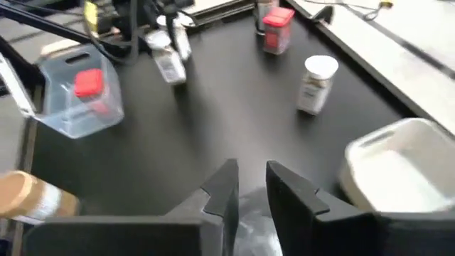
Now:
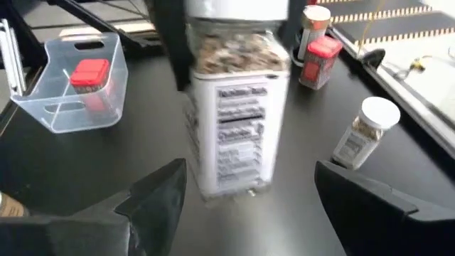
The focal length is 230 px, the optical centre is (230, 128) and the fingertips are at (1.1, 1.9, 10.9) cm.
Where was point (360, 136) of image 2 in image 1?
[312, 87]
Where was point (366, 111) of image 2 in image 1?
[310, 68]
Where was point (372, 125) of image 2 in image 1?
[318, 78]
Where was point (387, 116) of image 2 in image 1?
[327, 69]
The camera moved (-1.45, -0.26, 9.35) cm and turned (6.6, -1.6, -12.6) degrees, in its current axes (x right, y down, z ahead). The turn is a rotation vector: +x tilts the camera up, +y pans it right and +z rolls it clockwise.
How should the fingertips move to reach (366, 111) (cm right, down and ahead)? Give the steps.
In image 1: (310, 68)
Lens distortion: small
With the camera's turn undone = (310, 68) rotated by (-6.6, 1.6, 12.6) degrees = (324, 114)
Disparity in x = 324 − 366 = -42 px
Pixels from centre = 324 − 230 = 94 px
Depth = (focal length × move right − pixels from centre × move ahead) ÷ disparity = (230 × (-1.45) − 94 × 9.35) ÷ (-42) = (-333.5 − 878.9) ÷ (-42) = -1212.4 ÷ (-42) = 28.9 cm
Right of the camera ≈ 17.4 cm
Down from the camera ≈ -2.2 cm
Offset = (right, down, depth) − fingertips = (17.4, -2.2, 28.9) − (1.1, 1.9, 10.9) = (16.3, -4.1, 18.0) cm
Between the fingers? no
